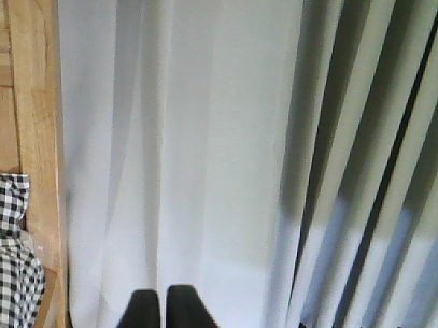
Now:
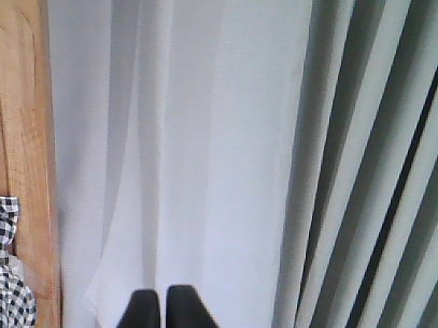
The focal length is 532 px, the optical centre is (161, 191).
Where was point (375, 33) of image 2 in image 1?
[364, 23]
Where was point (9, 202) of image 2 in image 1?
[20, 179]
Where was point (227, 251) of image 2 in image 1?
[225, 229]
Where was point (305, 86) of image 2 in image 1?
[299, 73]
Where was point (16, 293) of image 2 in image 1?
[27, 263]
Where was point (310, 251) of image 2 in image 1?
[304, 232]
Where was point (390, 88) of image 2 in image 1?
[379, 76]
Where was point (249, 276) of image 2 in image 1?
[245, 254]
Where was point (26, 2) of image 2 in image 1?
out of view
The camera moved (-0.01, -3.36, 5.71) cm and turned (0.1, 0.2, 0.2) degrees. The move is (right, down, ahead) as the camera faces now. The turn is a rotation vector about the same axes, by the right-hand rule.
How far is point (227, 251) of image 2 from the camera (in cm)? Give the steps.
In image 1: (225, 229)
Lens distortion: small
With the camera's turn undone = (225, 229) rotated by (-0.1, -0.2, -0.2) degrees = (223, 230)
Disparity in y = 230 - 251 = -21 px
Pixels from centre = 230 - 191 = 39 px
Depth = (focal length * move down - pixels from centre * move ahead) / disparity = (532 * (-3.36) - 39 * 5.71) / (-21) = (-1787.52 - 222.69) / (-21) = -2010.21 / (-21) = 95.7 cm
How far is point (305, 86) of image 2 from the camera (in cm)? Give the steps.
In image 1: (299, 73)
Lens distortion: small
With the camera's turn undone = (299, 73) rotated by (-0.1, -0.2, -0.2) degrees = (297, 74)
Disparity in y = 74 - 86 = -12 px
Pixels from centre = 74 - 191 = -117 px
Depth = (focal length * move down - pixels from centre * move ahead) / disparity = (532 * (-3.36) - (-117) * 5.71) / (-12) = (-1787.52 - (-668.07)) / (-12) = -1119.45 / (-12) = 93.3 cm
